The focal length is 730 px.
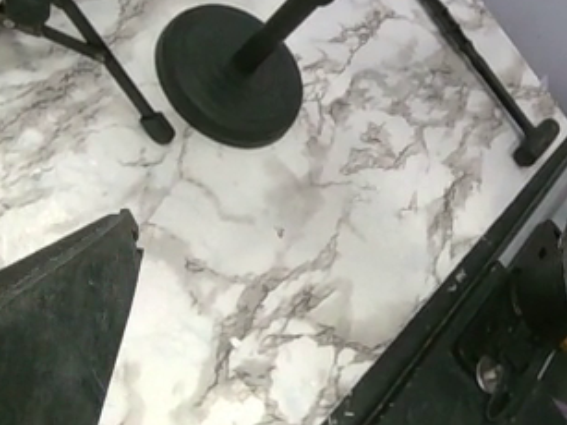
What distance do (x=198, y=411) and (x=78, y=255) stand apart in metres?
0.31

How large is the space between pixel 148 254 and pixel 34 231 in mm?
64

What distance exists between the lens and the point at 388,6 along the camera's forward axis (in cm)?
65.7

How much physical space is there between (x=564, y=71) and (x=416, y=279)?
1.270 ft

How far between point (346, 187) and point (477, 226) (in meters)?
0.14

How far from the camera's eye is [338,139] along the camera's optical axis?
55.4 centimetres

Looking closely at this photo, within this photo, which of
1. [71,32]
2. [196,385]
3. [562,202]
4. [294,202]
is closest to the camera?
[196,385]

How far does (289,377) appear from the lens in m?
0.45

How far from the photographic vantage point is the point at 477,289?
574 mm

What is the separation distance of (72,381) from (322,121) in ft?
1.45

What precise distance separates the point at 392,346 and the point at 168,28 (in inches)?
10.47

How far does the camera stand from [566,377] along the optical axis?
583 millimetres

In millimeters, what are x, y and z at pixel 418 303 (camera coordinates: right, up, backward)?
(100, -67, -534)

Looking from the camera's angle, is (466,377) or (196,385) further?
(466,377)

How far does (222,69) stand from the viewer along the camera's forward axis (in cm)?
49.5

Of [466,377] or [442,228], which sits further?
[442,228]

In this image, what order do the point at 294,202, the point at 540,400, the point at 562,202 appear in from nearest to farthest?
the point at 294,202 → the point at 540,400 → the point at 562,202

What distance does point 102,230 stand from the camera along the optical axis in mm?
140

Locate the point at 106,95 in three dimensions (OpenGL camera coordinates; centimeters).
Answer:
(-10.8, 7.3, -46.0)

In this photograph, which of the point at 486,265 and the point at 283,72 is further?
the point at 486,265

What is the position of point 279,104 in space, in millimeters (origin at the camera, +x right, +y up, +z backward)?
(-2, 77, -516)

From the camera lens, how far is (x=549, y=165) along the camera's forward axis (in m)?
0.70

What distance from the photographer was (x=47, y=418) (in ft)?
0.39
